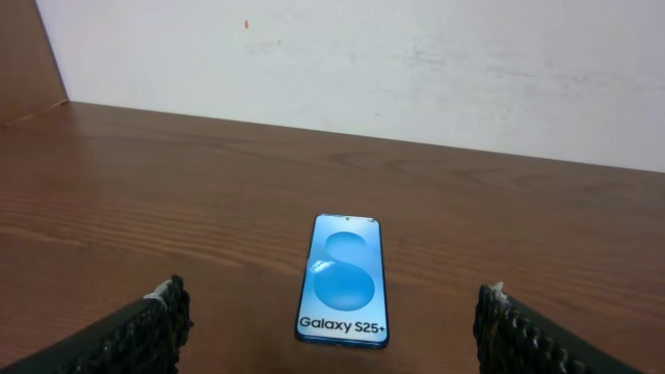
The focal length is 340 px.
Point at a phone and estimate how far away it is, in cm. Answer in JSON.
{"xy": [343, 311], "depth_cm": 28.1}
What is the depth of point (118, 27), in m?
0.56
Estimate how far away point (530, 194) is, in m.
0.49
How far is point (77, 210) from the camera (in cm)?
37.1
